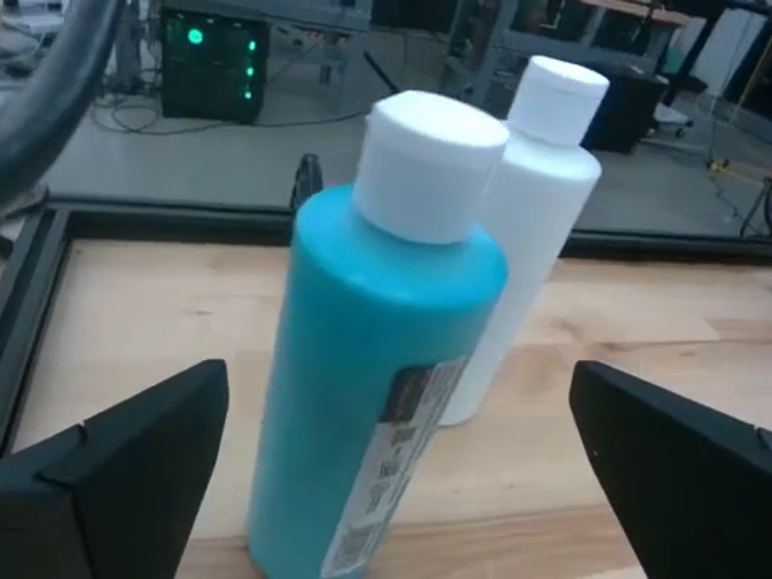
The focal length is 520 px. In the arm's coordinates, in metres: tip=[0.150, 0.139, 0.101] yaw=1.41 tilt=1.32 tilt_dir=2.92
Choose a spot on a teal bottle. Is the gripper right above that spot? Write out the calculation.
Teal bottle: pixel (377, 370)
Where the gripper would land: (411, 385)
Gap right in the image ~ -0.008 m
Gap up in the image ~ 0.001 m
Image right, in the arm's axes = (cos(yaw), sin(yaw)) = (cos(1.41), sin(1.41)) = (0.160, 0.987)
Image up, in the arm's axes = (-sin(yaw), cos(yaw)) = (-0.987, 0.160)
Move = gap right * image right + gap up * image up = -0.008 * (0.160, 0.987) + 0.001 * (-0.987, 0.160) = (-0.002, -0.008) m
Target = tip + move = (0.150, 0.139) + (-0.002, -0.008) = (0.148, 0.131) m
Length of the move = sqrt((-0.002)**2 + (-0.008)**2) = 0.008 m
Lined up (within 0.02 m)? 0.008 < 0.02, so yes
